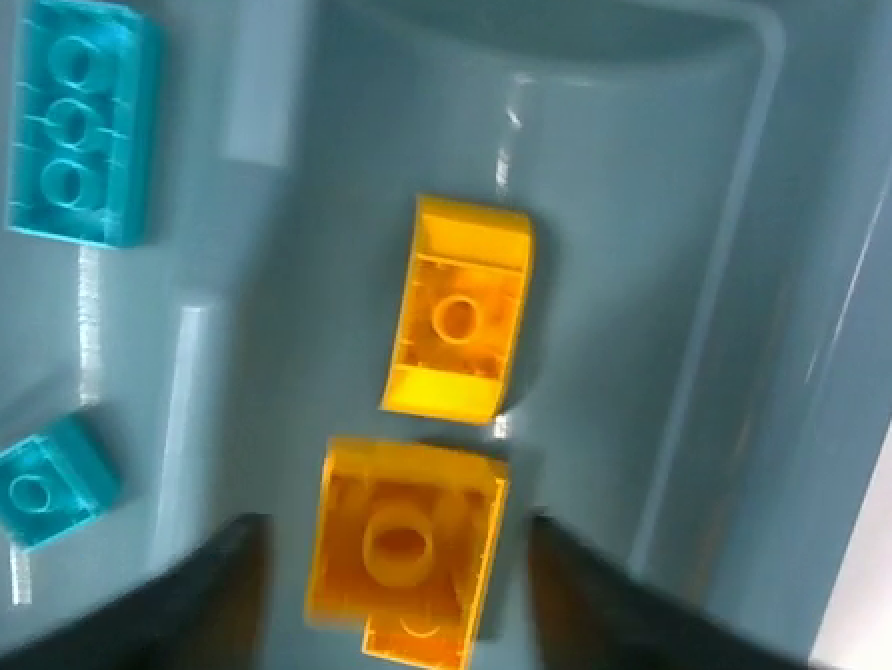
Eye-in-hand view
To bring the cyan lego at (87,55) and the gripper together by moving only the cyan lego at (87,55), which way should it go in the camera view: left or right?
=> right
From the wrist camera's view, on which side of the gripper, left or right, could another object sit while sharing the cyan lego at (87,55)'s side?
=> left
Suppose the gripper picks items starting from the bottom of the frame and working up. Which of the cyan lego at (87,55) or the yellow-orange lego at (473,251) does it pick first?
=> the yellow-orange lego
